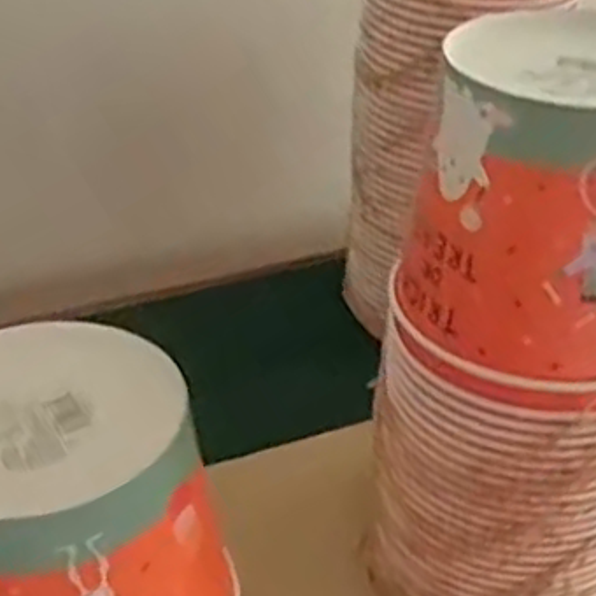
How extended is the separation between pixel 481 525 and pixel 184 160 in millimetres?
550

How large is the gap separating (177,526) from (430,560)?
213 mm

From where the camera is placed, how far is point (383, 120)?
0.782 meters

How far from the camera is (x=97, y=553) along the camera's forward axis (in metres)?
0.381

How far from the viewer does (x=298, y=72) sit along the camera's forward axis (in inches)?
37.42

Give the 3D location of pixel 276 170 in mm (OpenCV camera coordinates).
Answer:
(-21, -124, 978)

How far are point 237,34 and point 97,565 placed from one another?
66.0cm

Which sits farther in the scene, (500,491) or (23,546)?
(500,491)

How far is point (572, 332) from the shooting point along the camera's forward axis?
0.456 m

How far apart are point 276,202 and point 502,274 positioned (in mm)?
546

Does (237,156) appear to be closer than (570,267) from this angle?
No

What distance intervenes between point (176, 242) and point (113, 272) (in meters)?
0.069

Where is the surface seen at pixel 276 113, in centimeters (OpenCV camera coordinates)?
(-2.1, -17.7, 96.4)

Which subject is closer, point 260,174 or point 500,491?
point 500,491

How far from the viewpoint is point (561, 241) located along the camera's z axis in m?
0.439

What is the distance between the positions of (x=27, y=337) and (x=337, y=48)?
0.556 m

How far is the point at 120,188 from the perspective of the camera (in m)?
0.960

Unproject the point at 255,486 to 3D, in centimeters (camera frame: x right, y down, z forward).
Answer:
(-2.9, 12.7, 65.2)

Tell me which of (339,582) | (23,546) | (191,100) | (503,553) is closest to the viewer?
(23,546)

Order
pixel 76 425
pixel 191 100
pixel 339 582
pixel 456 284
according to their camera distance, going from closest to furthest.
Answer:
pixel 76 425, pixel 456 284, pixel 339 582, pixel 191 100

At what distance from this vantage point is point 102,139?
949 millimetres

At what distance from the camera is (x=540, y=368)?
0.467 metres

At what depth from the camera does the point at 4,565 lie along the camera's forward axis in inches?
14.72
